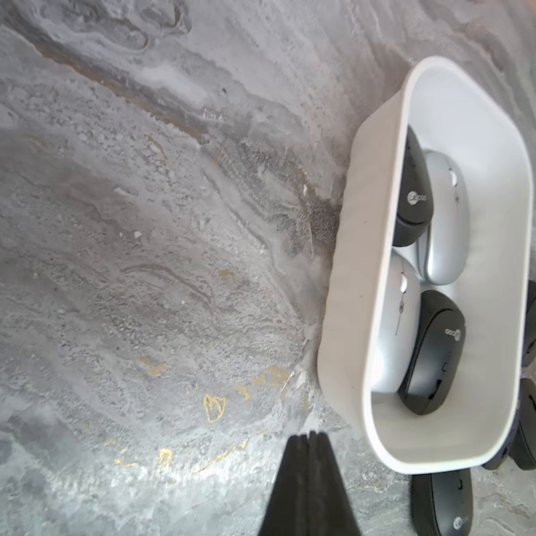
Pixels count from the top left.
How far off is the black mouse at (441,336) from whoever took this picture in cm? 23.7 cm
What does the white storage box measure lengthwise in cm? 23.9 cm
If you stretched a string from the white storage box at (453,438) straight to the silver mouse at (444,242), how long would it be in cm? 14.1 cm
